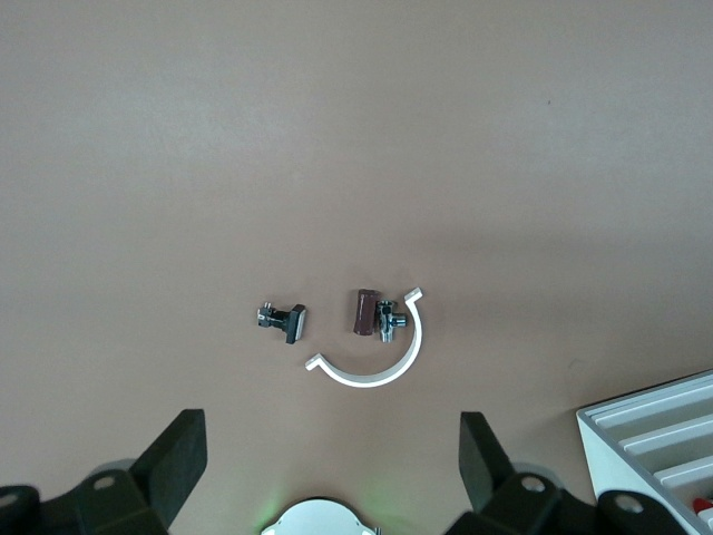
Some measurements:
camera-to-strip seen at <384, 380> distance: 629 mm
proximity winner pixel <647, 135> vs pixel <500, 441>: Pixel <647, 135>
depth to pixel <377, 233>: 603 mm
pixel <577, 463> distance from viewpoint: 697 mm
